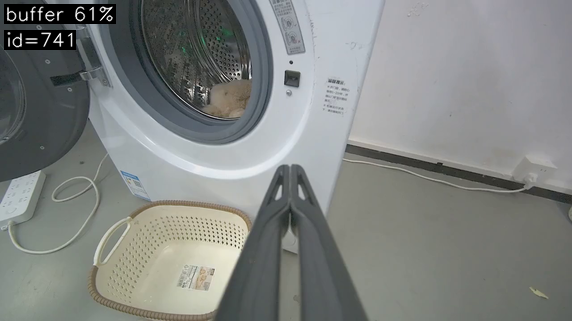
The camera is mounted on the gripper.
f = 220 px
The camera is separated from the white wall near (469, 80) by 71.6 cm.
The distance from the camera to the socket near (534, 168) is 76.6 cm.
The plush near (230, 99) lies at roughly 60.0 cm from the camera.
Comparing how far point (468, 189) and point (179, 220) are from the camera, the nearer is point (179, 220).
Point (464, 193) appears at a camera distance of 83.9 cm.
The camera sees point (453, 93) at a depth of 75.3 cm.
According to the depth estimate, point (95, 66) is 44.4 cm from the camera.
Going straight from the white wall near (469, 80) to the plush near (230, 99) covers 77.6 cm.
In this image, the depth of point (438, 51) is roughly 70.4 cm.
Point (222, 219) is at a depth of 57.7 cm.
